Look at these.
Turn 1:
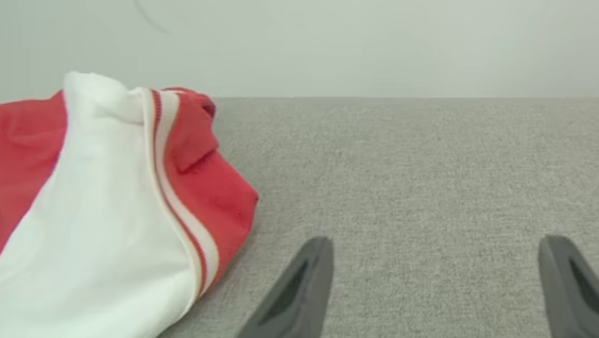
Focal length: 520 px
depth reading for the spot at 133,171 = 0.18 metres
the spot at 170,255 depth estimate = 0.19 metres
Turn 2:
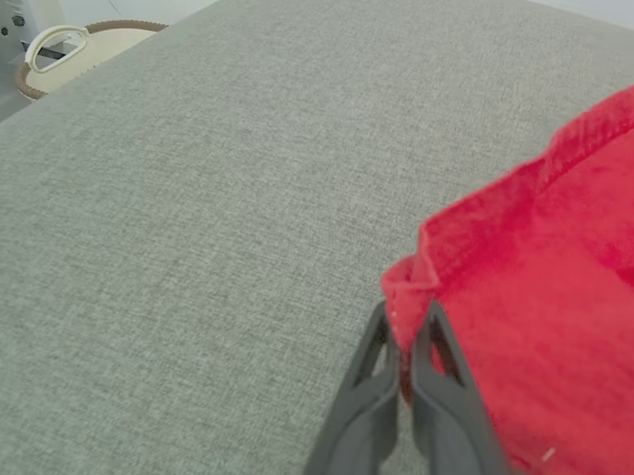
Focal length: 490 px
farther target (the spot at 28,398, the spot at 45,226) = the spot at 45,226
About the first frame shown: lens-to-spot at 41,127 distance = 0.28 metres
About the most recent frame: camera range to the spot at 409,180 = 0.19 metres
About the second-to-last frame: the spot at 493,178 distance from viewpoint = 0.25 metres
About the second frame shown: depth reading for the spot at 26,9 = 0.79 metres
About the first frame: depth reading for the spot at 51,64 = 0.58 metres
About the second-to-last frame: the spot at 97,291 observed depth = 0.18 metres
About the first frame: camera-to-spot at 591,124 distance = 0.29 metres
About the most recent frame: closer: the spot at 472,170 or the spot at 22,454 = the spot at 22,454
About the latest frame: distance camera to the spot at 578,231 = 0.16 metres
